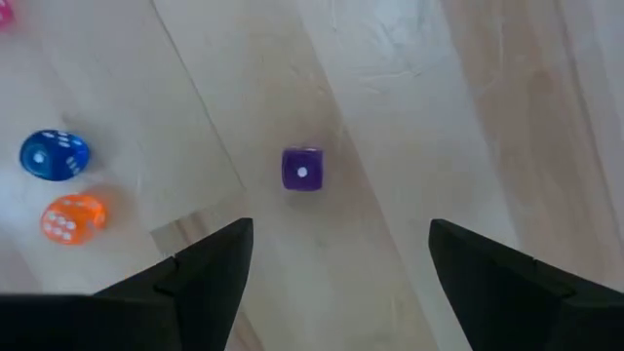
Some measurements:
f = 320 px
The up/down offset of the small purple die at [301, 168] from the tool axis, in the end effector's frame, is 2.2 cm up.
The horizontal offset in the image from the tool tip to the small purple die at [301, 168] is 1.4 cm to the left.
